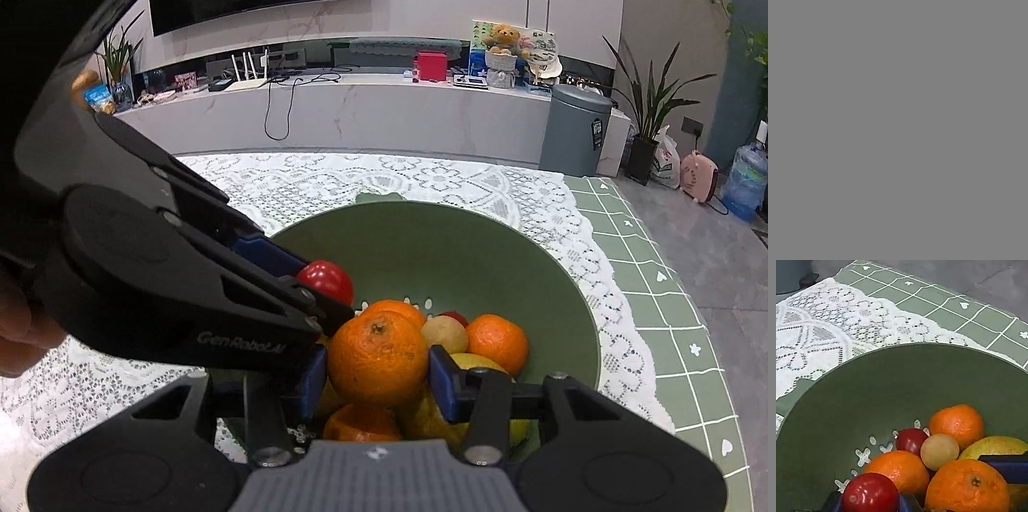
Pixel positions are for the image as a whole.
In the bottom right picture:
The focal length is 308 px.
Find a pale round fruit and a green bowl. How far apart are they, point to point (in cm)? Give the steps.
Pale round fruit: at (940, 452), depth ≈ 20.2 cm
Green bowl: at (872, 386), depth ≈ 23.4 cm
Difference in the image plane ≈ 6.6 cm
Depth difference = 23.4 - 20.2 = 3.2 cm
Straight-line distance = sqrt(difference in the image plane^2 + depth difference^2) = sqrt(6.6^2 + 3.2^2) = 7.3 cm
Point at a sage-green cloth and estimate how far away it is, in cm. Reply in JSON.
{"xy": [1015, 332], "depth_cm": 36.0}
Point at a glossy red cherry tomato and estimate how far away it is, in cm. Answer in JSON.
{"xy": [870, 501], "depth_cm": 14.2}
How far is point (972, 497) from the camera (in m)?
0.136
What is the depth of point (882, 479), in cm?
15.1
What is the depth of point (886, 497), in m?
0.145
